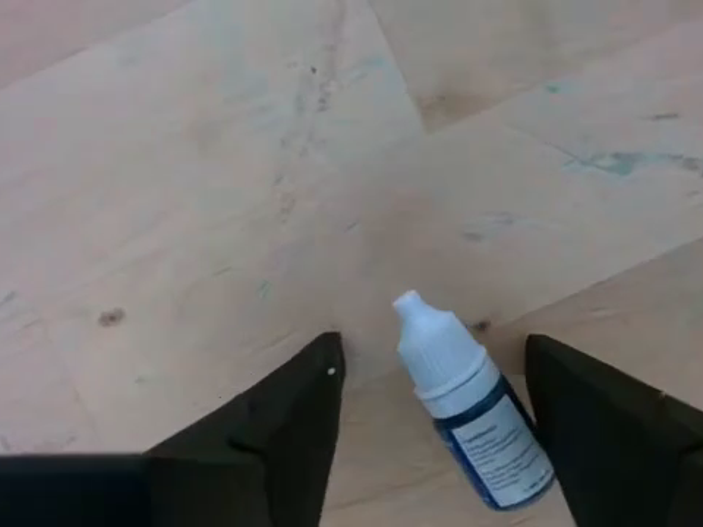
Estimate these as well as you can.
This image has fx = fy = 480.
Measure the small dropper bottle at (466, 403) to the wooden table at (136, 174), straight line.
(A) 5.3 cm (B) 7.5 cm
Answer: B
Say the depth of the surface at (204, 328).
(A) 9.6 cm (B) 16.2 cm
Answer: A
Roughly how far is the surface at (407, 451) from the surface at (204, 328) in the actual scene?
(A) 26.1 cm (B) 8.4 cm (C) 4.8 cm (D) 14.8 cm
Answer: C
Depth estimate for the surface at (655, 466), please.
(A) 5.9 cm (B) 28.5 cm (C) 2.7 cm (D) 13.0 cm
Answer: A
From the camera, how far is the small dropper bottle at (466, 403)?
(A) 12.7 cm (B) 8.3 cm
Answer: B
Along the optical axis, what's the offset from the surface at (615, 494) to the surface at (110, 56)?
(A) 2.3 cm (B) 4.8 cm
Answer: A
the camera and the wooden table at (136, 174) less than 7 cm apart?
(A) Yes (B) No
Answer: B
